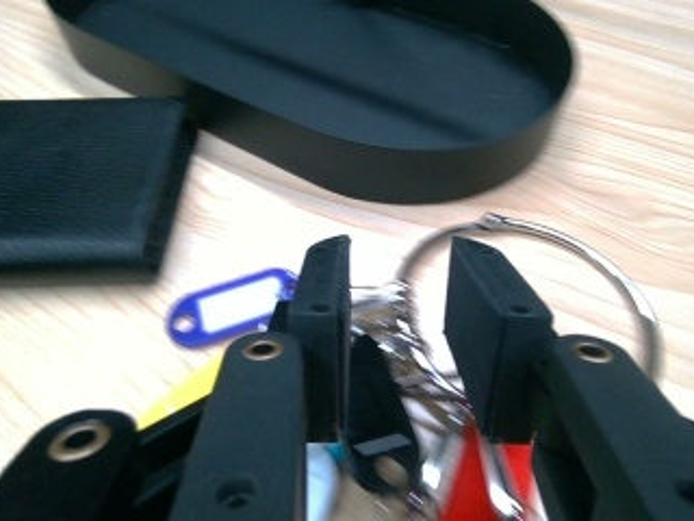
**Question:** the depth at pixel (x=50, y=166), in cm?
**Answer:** 18.4 cm

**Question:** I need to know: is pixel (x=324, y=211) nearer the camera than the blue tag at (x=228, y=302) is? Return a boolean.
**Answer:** false

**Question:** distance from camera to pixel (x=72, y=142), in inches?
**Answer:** 7.6 in

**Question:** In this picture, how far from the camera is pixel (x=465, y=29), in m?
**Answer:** 0.266 m

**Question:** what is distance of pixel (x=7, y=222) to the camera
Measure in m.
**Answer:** 0.168 m

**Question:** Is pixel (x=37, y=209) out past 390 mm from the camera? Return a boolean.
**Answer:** false

